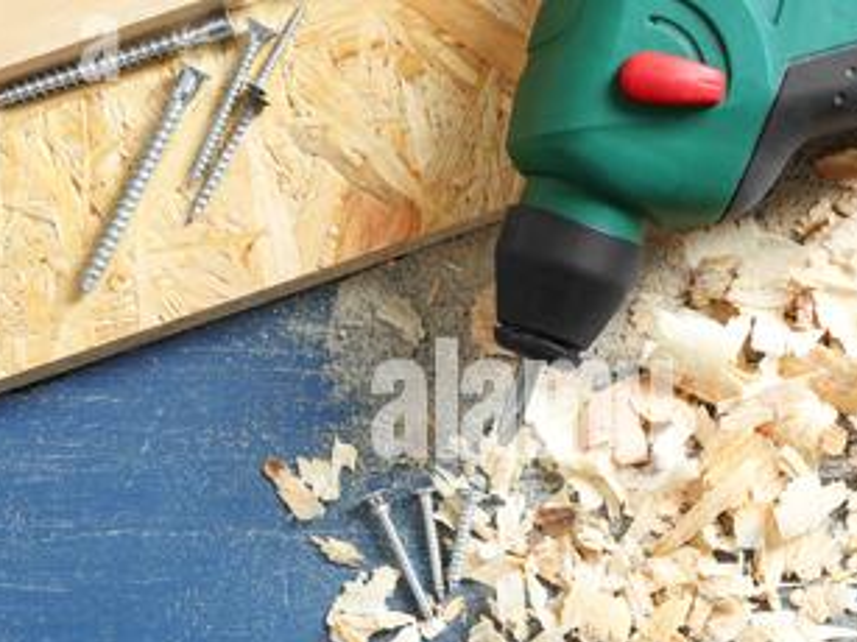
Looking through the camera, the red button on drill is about 66.0 cm away.
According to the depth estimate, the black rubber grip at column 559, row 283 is 67.5 cm from the camera.
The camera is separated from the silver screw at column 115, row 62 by 71.5 cm.
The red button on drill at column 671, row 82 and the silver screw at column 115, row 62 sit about 16.6 cm from each other.
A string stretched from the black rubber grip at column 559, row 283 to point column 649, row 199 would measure 3.3 cm.
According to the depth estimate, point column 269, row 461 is 74.1 cm from the camera.
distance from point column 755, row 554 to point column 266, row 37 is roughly 20.6 cm
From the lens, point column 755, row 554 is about 73.1 cm away.
